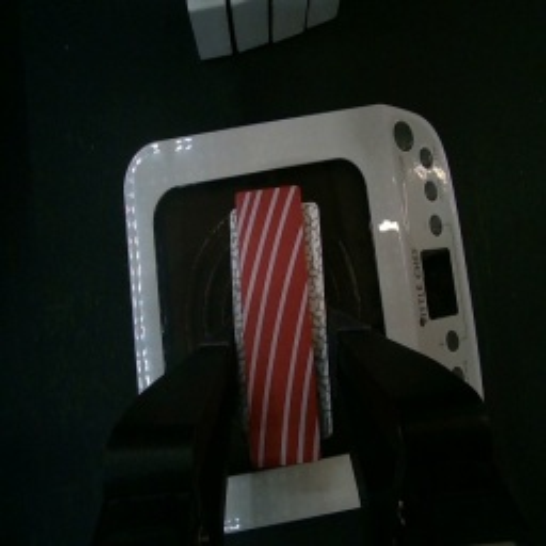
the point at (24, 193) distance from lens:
19.9 cm
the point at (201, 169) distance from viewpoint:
18.0 cm
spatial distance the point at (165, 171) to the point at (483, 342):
19.5 cm
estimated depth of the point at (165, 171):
18.0 cm
